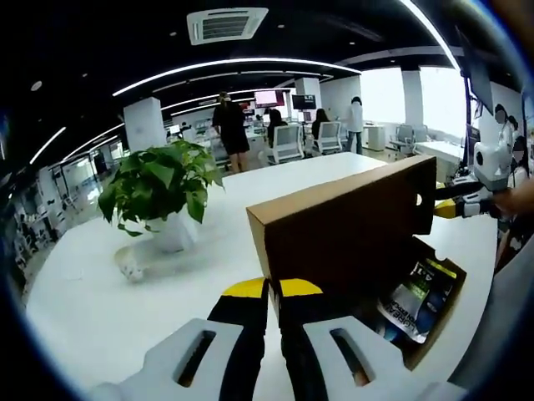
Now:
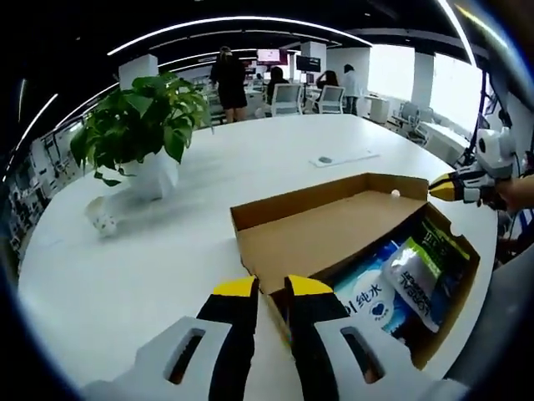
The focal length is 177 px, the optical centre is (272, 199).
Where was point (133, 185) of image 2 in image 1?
[155, 238]
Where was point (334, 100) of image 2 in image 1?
[332, 136]
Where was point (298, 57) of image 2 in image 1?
[293, 96]
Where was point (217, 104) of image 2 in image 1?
[221, 150]
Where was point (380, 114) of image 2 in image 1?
[378, 142]
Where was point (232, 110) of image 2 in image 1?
[236, 155]
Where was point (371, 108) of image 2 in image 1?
[369, 137]
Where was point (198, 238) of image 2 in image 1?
[221, 285]
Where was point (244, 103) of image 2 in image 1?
[247, 148]
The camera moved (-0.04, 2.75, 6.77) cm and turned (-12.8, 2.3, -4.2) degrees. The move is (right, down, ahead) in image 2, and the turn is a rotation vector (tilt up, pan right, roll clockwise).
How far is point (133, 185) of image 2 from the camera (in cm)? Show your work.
Match in image 1: (155, 238)
Lens distortion: too large to triangulate
Depth by eye ≈ 34.6 cm
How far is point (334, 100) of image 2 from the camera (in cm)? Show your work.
Match in image 1: (332, 136)
Lens distortion: too large to triangulate
Depth by eye ≈ 261.7 cm
